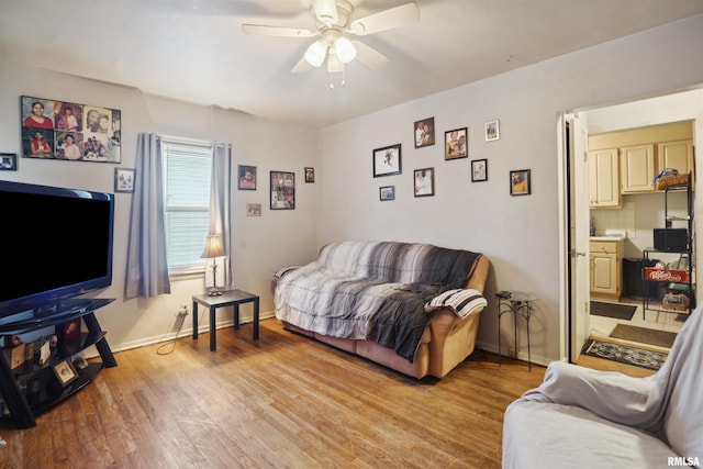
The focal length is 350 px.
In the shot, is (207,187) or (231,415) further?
(207,187)

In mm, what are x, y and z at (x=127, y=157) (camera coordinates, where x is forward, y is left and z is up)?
(3285, 2101, 723)

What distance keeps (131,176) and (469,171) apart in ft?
10.5

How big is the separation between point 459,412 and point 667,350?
92.3 inches

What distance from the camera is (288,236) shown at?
4.55 meters

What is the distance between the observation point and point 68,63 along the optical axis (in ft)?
8.98

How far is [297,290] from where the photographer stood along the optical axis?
3621 mm

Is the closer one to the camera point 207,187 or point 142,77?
point 142,77

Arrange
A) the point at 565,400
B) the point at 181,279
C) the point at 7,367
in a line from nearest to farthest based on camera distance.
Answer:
the point at 565,400
the point at 7,367
the point at 181,279

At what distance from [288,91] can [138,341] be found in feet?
9.22

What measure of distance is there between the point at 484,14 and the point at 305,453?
2.72 m

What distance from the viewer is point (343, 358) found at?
3.08 metres

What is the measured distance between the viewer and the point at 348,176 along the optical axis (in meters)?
4.48

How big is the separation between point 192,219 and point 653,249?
18.3 feet

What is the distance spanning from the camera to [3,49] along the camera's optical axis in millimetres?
2525

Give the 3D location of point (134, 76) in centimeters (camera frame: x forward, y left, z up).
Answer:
(298, 185, 135)

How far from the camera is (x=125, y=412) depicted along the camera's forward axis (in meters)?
2.22

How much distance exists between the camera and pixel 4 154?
8.94 ft

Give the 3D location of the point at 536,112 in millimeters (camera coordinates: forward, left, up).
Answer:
(2867, -1519, 1000)

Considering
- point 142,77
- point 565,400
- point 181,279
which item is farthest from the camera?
point 181,279

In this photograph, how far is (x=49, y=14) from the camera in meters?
2.10

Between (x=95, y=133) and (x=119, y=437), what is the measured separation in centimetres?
253

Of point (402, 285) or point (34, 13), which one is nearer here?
point (34, 13)
